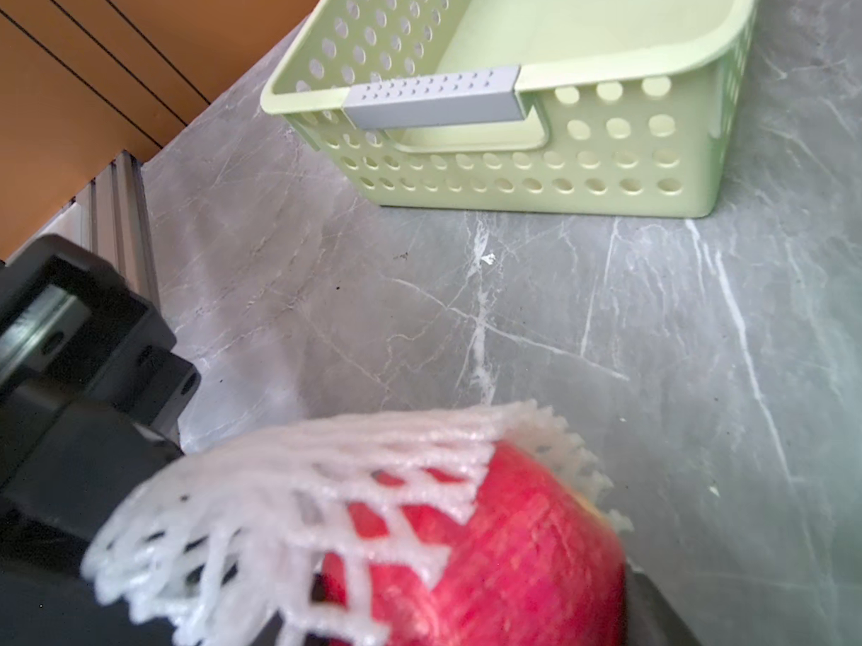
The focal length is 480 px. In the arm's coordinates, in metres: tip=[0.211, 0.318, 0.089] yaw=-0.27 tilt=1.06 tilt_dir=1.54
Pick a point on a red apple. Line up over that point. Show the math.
Red apple: at (473, 598)
Going straight down, the gripper lands at: (480, 600)
Gap right in the image ≈ 0.008 m
Gap up in the image ≈ -0.002 m
Image right, in the arm's axes = (cos(yaw), sin(yaw)) = (cos(-0.27), sin(-0.27)) = (0.964, -0.267)
Image up, in the arm's axes = (-sin(yaw), cos(yaw)) = (0.267, 0.964)
Move = gap right × image right + gap up × image up = 0.008 × (0.964, -0.267) + (-0.002) × (0.267, 0.964) = (0.007, -0.004) m
Target = tip + move = (0.211, 0.318) + (0.007, -0.004) = (0.218, 0.314) m
Distance to move = √(0.007² + (-0.004)²) = 0.008 m
Lined up to begin with (within 0.02 m)? 0.008 < 0.02, so yes
